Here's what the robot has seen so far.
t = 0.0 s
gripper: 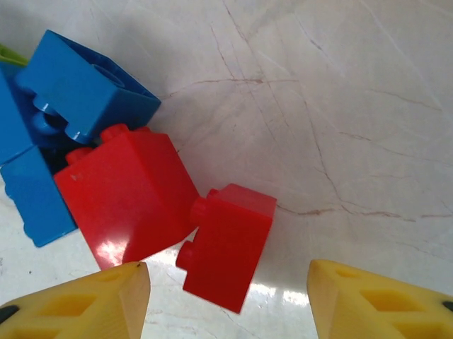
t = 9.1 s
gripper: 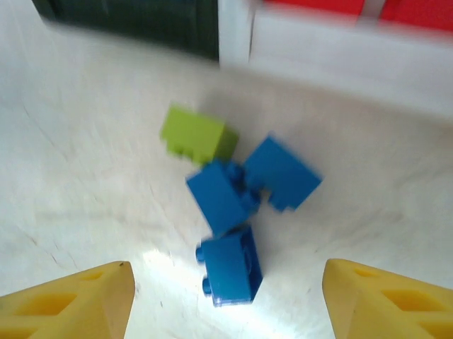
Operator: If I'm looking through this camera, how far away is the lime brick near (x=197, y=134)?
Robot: 13.6 cm.
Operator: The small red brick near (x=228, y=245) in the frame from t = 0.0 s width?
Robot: 2.0 cm.
